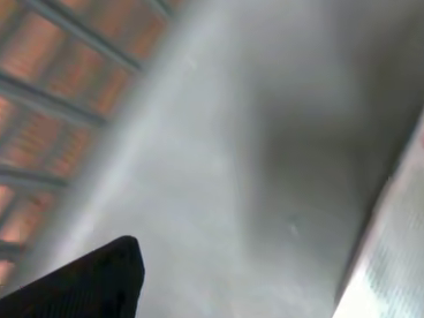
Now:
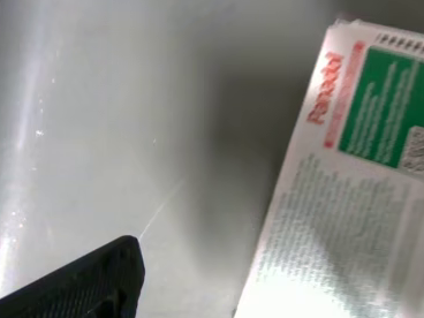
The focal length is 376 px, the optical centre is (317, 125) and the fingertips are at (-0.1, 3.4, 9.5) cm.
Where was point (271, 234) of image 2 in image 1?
[389, 219]
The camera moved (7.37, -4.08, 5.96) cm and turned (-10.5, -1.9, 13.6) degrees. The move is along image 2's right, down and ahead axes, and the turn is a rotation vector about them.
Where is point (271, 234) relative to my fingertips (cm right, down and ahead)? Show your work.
In image 1: (389, 219)
Lens distortion: small
With the camera's turn undone = (389, 219) rotated by (10.5, 1.9, -13.6) degrees = (412, 129)
Disparity in x = 412 - 271 = 141 px
Pixels from centre = 412 - 317 = 95 px
Depth = (focal length * move right - pixels from centre * move ahead) / disparity = (376 * 7.37 - 95 * 5.96) / 141 = (2771.12 - 566.2) / 141 = 2204.92 / 141 = 15.6 cm
Right of the camera = (x - centre x) * depth / focal length = (271 - 317) * 15.6 / 376 = -1.9 cm
Down from the camera = (y - centre y) * depth / focal length = (234 - 125) * 15.6 / 376 = 4.5 cm
From the fingertips = (right, down, depth) - fingertips = (-1.9, 4.5, 15.6) - (-0.1, 3.4, 9.5) = (-1.8, 1.1, 6.1) cm
Between the fingers? no
